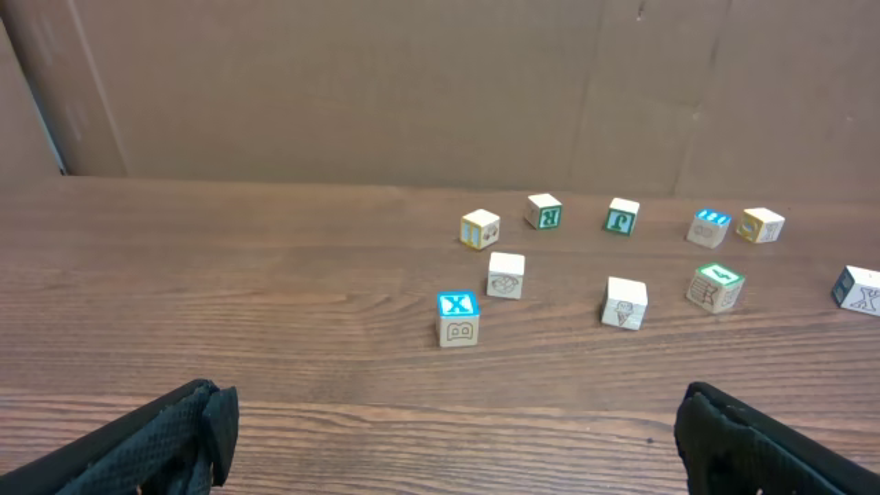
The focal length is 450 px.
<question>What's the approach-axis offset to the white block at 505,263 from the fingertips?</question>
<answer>about 28.2 centimeters</answer>
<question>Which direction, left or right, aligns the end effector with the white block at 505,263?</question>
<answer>right</answer>
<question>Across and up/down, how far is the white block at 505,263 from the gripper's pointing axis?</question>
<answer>right: 5.6 centimeters; down: 11.5 centimeters</answer>
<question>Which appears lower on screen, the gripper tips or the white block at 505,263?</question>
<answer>the gripper tips</answer>
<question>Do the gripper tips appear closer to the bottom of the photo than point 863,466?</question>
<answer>no</answer>
